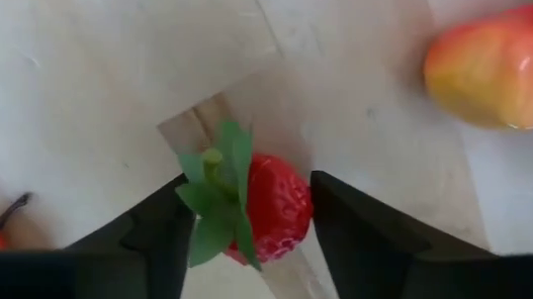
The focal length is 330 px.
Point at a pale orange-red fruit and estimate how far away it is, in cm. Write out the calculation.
Position in the image: (491, 66)
Endpoints: (484, 19), (484, 126)
Span in the image = 126 - 19 = 107 px
True span ~ 2.7 cm
Distance from the camera = focal length * true span / span in the image = 330 * 2.7 / 107 = 8.3 cm
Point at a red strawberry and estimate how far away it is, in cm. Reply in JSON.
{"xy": [275, 209], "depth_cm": 8.8}
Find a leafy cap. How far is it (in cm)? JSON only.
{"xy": [203, 209], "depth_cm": 8.5}
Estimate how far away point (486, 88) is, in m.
0.076
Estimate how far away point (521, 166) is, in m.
0.114
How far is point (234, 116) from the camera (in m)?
0.097
